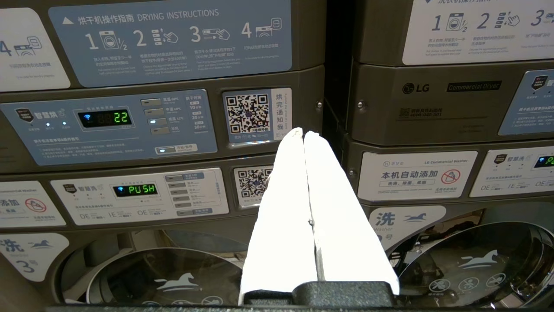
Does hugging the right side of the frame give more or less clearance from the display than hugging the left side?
more
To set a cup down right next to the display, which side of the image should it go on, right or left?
left
